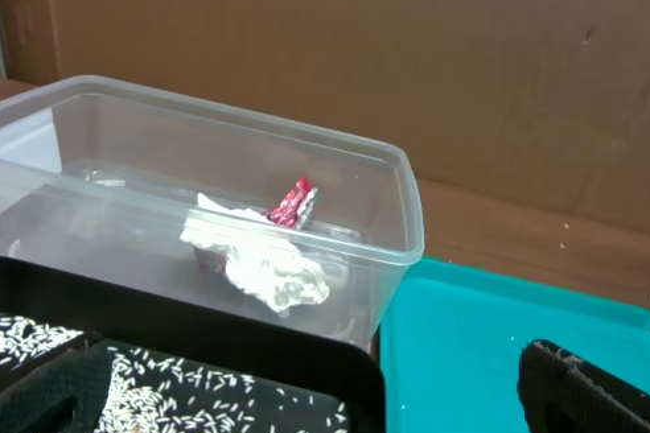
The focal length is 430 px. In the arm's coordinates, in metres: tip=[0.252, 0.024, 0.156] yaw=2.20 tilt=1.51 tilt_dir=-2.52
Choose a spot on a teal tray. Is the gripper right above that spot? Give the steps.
Teal tray: at (467, 314)
Spot straight below the gripper: below the image
Error right in the image ≈ 0.171 m
Error up in the image ≈ 0.217 m
Image right, in the arm's axes = (cos(yaw), sin(yaw)) = (cos(2.20), sin(2.20)) = (-0.589, 0.808)
Image up, in the arm's axes = (-sin(yaw), cos(yaw)) = (-0.808, -0.589)
Move = error right × image right + error up × image up = 0.171 × (-0.589, 0.808) + 0.217 × (-0.808, -0.589) = (-0.276, 0.010) m
New position = tip + move = (0.252, 0.024) + (-0.276, 0.010) = (-0.024, 0.034) m
Distance to move = √((-0.276)² + 0.010²) = 0.276 m
Lined up (within 0.02 m)? 0.276 ≥ 0.02, so no
